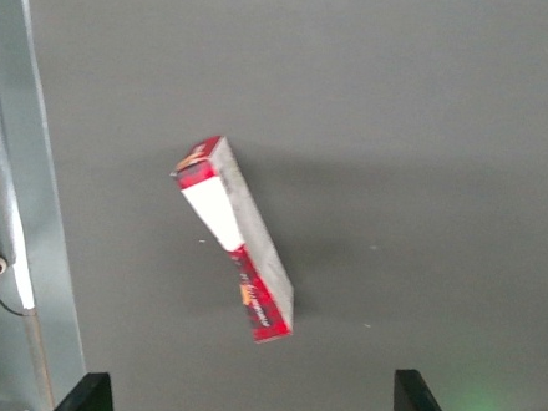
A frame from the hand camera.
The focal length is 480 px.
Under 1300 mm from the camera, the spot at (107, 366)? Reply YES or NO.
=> YES.
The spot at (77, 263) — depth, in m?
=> It's 0.630 m away.
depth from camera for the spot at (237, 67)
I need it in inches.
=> 20.7 in, roughly.
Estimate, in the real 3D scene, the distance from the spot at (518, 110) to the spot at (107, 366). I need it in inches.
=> Roughly 24.7 in in a straight line.
